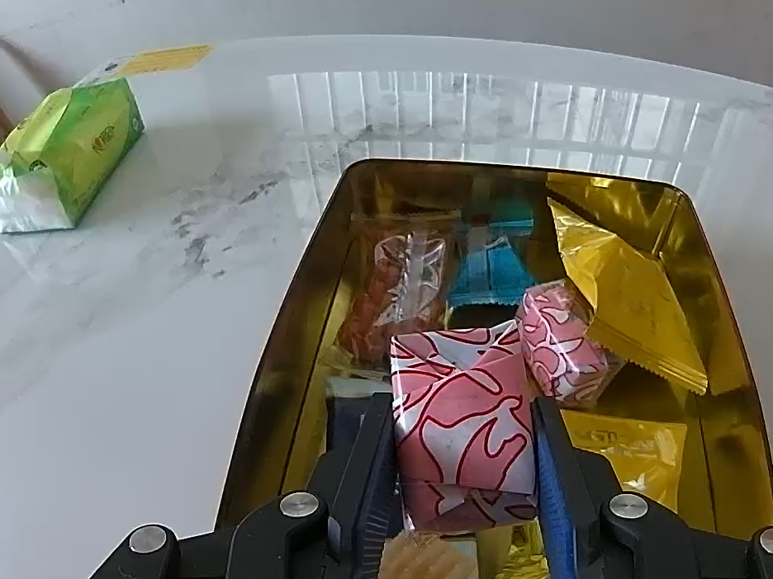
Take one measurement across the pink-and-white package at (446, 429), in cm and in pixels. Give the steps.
Real span ≈ 2.8 cm
Endpoints: (395, 434), (530, 422)
Span in pixels = √((530 - 395)² + (434 - 422)²) = 136 px
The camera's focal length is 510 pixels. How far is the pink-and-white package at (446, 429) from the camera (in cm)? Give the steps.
Depth = focal length · real span / span in pixels = 510 · 2.8 / 136 = 10.5 cm
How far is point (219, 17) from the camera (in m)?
0.963
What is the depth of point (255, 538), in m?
0.065
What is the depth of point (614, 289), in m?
0.197
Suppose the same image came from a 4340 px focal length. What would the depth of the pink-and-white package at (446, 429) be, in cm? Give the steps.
Depth = focal length · real span / span in pixels = 4340 · 2.8 / 136 = 89.4 cm
